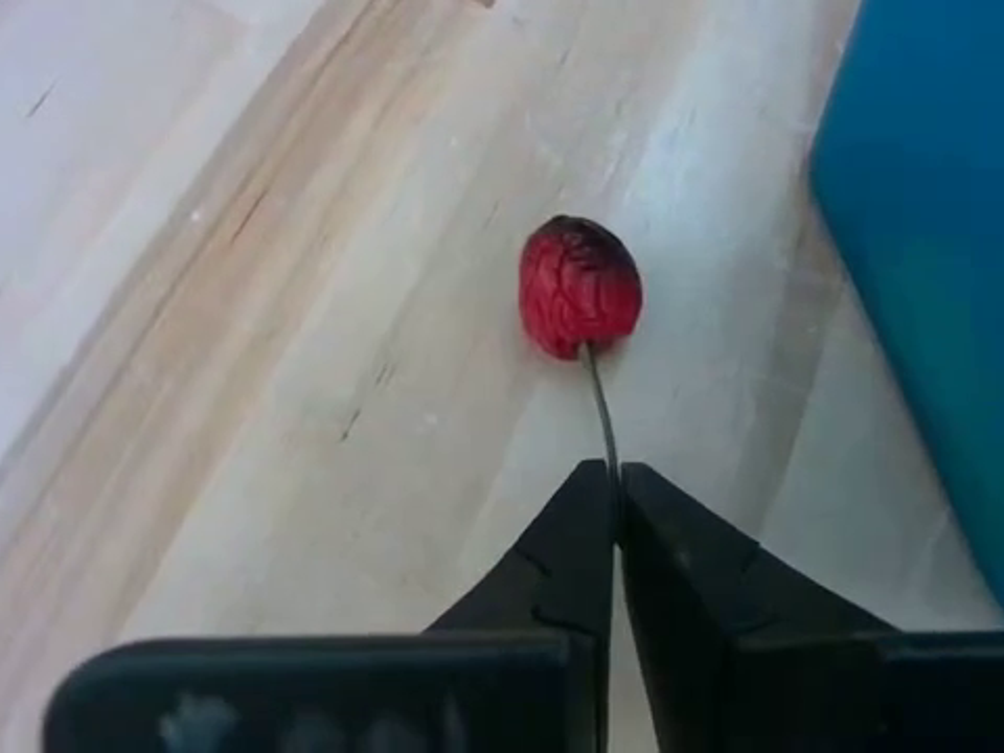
Input: I'm about to grab the red fruit. How wide is it (metres)?
Output: 0.021 m.
Input: Depth to the red fruit, please. [metres]
Output: 0.112 m.
Input: How far from the camera would you say the tupperware is (metres)?
Output: 0.093 m.
